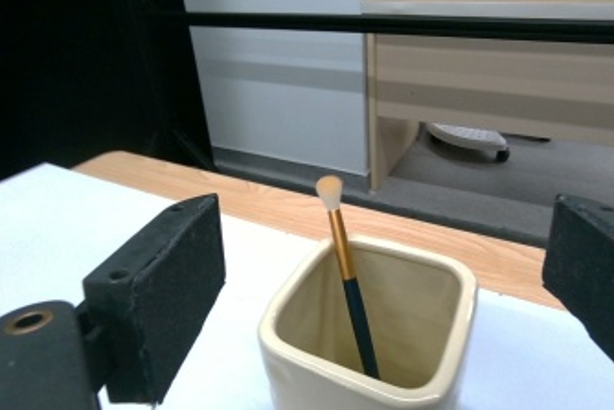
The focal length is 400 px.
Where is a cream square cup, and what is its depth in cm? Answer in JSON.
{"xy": [418, 285], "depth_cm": 20.2}
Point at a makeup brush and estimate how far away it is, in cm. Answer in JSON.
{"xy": [328, 184], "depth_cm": 20.3}
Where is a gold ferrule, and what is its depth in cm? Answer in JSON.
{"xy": [337, 223], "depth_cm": 20.3}
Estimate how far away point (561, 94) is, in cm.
116.0
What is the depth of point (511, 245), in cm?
39.2
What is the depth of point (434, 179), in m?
1.708
